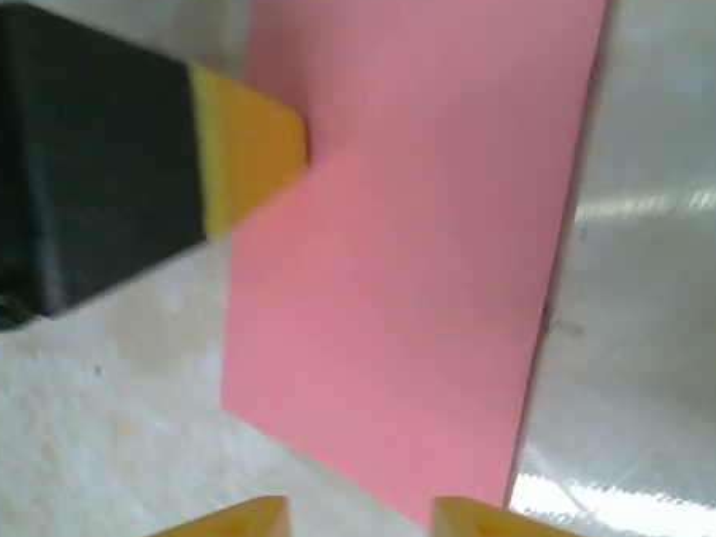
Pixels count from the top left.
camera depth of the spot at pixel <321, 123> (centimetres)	15.7
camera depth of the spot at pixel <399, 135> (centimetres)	14.4
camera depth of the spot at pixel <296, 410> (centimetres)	17.3
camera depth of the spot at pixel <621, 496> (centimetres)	12.1
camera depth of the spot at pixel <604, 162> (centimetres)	11.7
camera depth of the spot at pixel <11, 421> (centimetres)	28.7
